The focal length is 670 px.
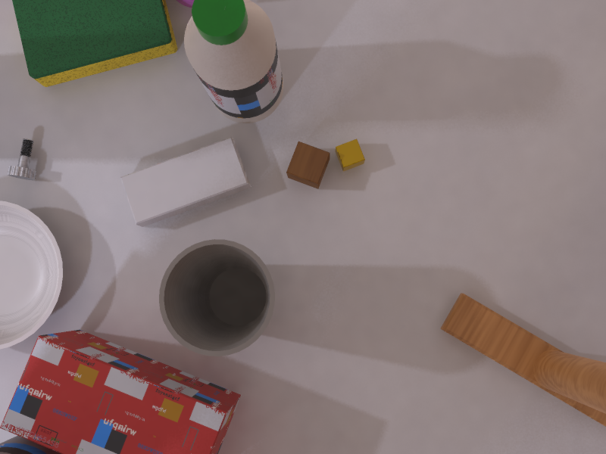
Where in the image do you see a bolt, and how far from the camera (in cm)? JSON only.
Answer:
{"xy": [23, 163], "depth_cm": 49.5}

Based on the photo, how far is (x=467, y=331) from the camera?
1.556 ft

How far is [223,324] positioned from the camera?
47.8cm

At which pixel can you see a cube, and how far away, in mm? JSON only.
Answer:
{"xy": [350, 155], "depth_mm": 485}

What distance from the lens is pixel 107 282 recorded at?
0.497 metres

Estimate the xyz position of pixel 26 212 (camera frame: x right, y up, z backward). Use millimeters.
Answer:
(-199, 11, -479)

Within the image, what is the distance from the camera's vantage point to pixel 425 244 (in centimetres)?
49.3

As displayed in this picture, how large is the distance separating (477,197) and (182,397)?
254mm

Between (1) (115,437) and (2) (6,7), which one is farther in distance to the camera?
(2) (6,7)

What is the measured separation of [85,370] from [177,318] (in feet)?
0.228

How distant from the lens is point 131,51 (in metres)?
0.489

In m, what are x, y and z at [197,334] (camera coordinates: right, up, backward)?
(-0.066, -0.067, -0.417)

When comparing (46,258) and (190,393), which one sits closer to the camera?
(190,393)

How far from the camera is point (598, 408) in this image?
36.8 cm

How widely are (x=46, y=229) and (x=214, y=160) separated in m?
0.130

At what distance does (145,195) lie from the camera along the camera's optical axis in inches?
19.00

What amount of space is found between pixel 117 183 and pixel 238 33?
0.596 ft

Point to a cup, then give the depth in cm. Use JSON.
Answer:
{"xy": [217, 297], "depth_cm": 49.0}

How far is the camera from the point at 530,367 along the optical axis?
18.52 inches

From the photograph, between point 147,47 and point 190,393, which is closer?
point 190,393
